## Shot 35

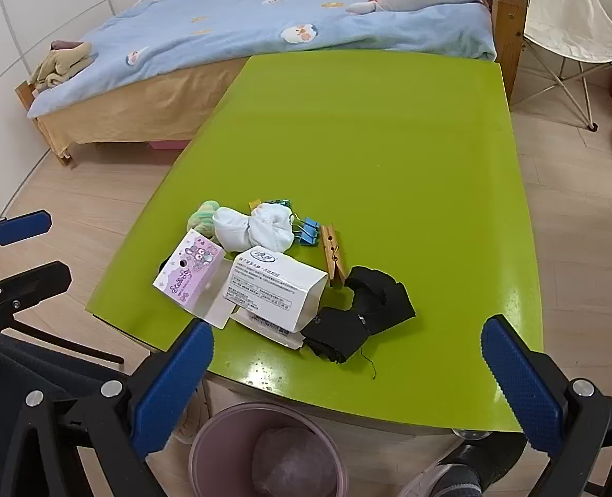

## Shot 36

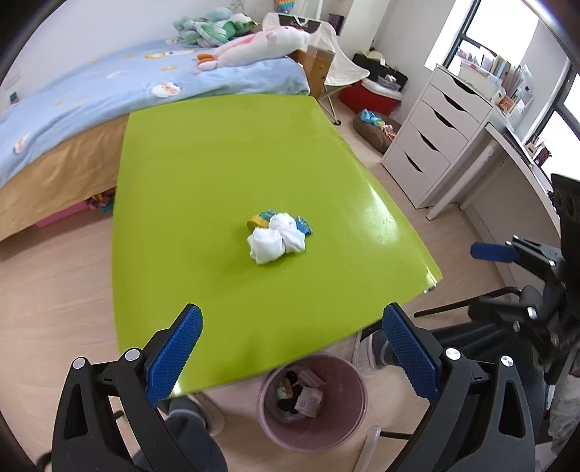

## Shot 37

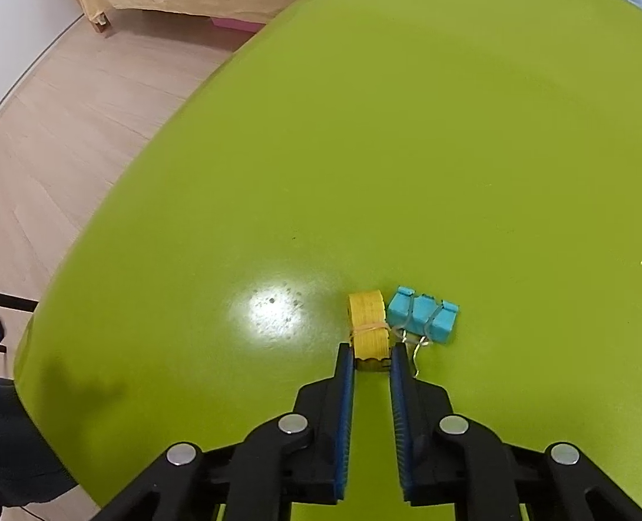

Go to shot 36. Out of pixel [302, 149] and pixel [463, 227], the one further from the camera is pixel [463, 227].
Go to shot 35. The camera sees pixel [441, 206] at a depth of 30 cm.
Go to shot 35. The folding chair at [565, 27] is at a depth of 74 cm.
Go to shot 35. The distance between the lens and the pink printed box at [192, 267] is 27 cm.
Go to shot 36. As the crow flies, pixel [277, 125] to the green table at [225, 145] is 14 cm.
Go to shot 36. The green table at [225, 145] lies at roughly 35 cm from the camera.
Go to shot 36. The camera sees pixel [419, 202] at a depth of 100 cm.
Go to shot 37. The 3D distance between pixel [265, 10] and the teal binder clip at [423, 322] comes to 71 cm.
